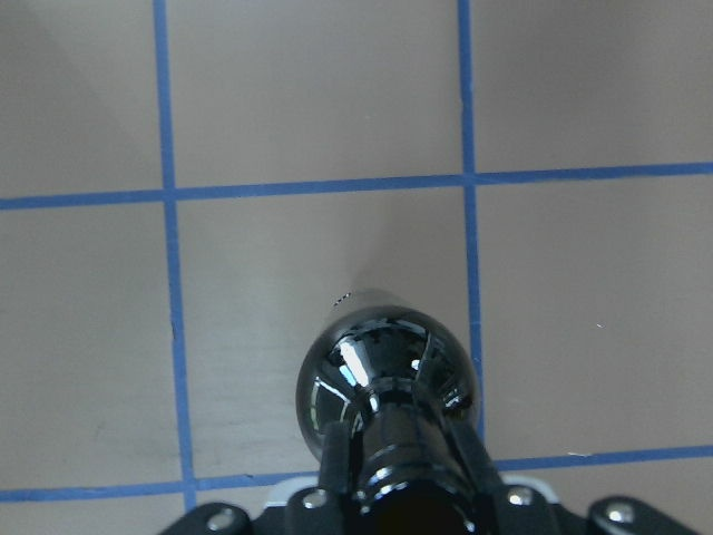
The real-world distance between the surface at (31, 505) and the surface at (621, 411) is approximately 49.7 cm.
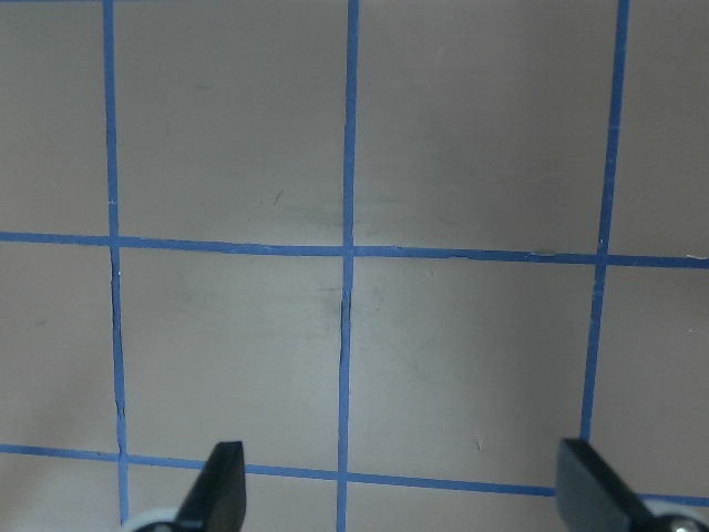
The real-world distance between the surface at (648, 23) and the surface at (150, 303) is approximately 54.3 cm.
